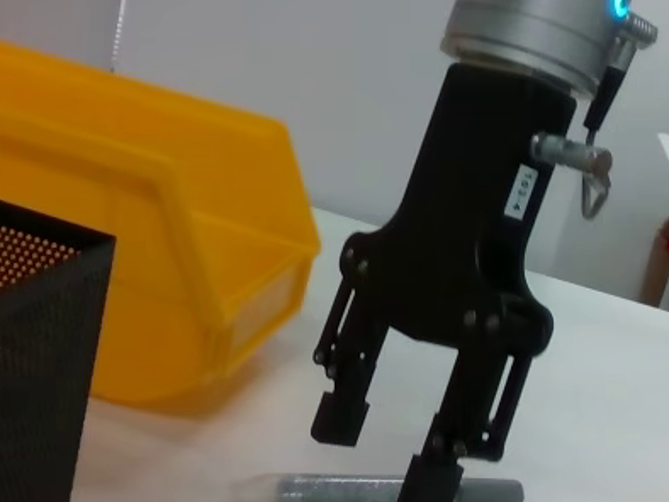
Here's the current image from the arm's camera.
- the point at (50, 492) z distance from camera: 352 millimetres.
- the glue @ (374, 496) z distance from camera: 418 millimetres.
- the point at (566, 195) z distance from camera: 815 millimetres.
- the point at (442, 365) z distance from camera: 584 millimetres.
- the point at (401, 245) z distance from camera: 328 millimetres.
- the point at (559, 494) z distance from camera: 472 millimetres.
